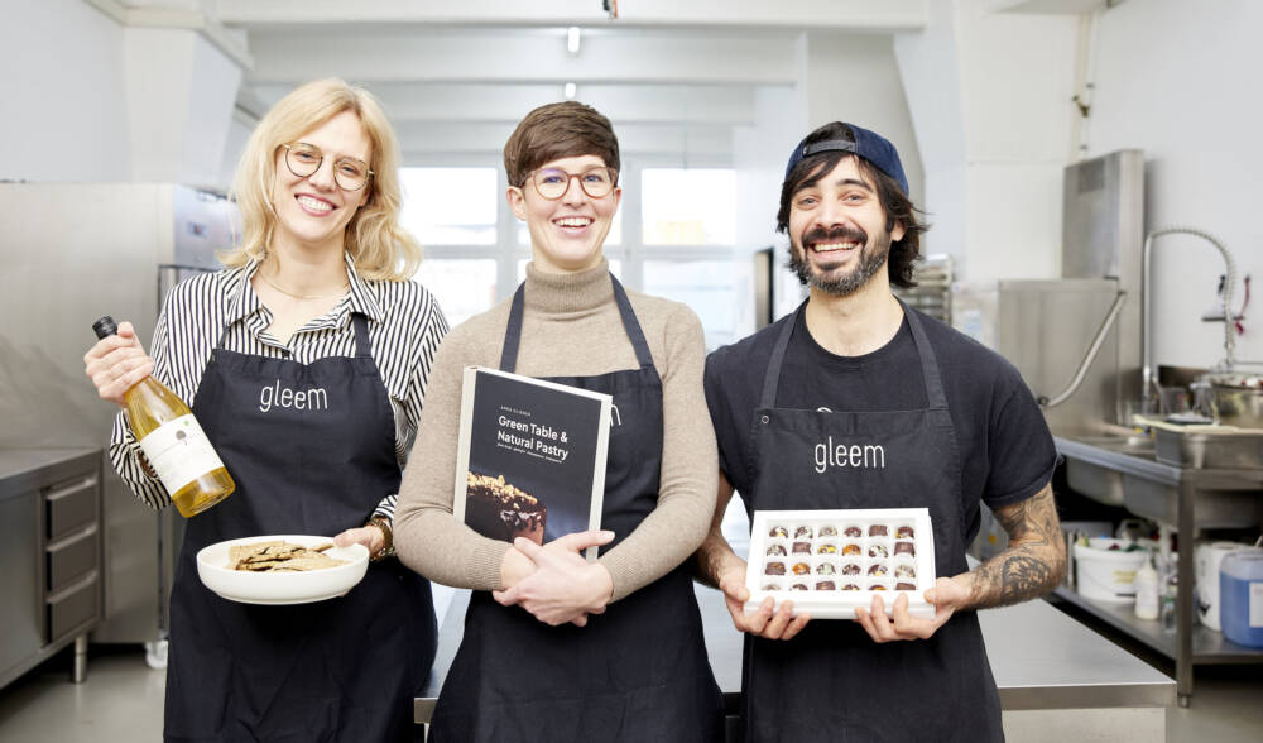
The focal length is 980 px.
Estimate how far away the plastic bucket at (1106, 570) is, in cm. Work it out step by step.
Edges: (1072, 556), (1150, 556)
Physical size ≈ 33.2 cm
Size in pixels = 1150 - 1072 = 78 px
Distance = focal length · physical size / size in pixels = 980 · 33.2 / 78 = 417.1 cm
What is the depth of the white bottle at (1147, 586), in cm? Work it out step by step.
Edges: (1148, 559), (1148, 621)
Physical size ≈ 24.5 cm
Size in pixels = 621 - 559 = 62 px
Distance = focal length · physical size / size in pixels = 980 · 24.5 / 62 = 387.3 cm
